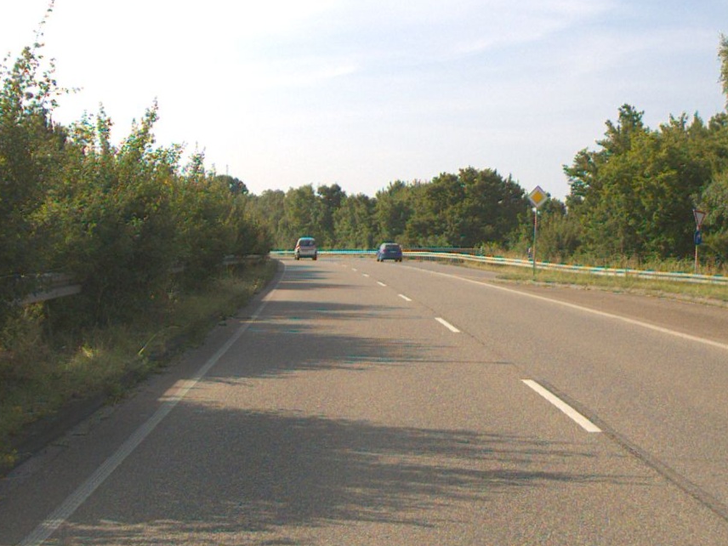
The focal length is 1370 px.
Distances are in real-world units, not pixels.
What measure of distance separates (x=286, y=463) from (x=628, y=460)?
7.75 ft

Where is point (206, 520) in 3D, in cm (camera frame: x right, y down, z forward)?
(-86, 128, 751)

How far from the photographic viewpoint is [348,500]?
322 inches

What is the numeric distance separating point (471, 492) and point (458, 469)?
2.61 ft

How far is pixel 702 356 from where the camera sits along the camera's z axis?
57.7ft

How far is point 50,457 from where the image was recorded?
9613 millimetres

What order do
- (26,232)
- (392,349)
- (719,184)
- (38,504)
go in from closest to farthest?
(38,504) < (26,232) < (392,349) < (719,184)

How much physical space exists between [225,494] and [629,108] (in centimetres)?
7175

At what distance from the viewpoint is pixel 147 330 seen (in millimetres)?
18345

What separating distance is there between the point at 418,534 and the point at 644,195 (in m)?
57.3

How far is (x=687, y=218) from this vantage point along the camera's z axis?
63.5 meters

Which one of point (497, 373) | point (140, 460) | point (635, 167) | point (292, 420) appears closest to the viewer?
point (140, 460)

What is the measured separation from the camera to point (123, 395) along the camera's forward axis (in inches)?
514

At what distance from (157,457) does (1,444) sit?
1283 millimetres

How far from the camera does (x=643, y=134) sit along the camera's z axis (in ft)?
214

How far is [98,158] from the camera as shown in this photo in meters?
19.7

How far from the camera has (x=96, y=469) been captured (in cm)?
911

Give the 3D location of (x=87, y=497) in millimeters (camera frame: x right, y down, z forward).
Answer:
(-1617, 1248, 8083)

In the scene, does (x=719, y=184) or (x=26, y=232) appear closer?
(x=26, y=232)

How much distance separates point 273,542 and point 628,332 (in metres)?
16.3

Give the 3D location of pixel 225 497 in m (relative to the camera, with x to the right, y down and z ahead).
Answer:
(-0.81, 1.26, 8.10)

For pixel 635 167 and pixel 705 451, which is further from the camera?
pixel 635 167
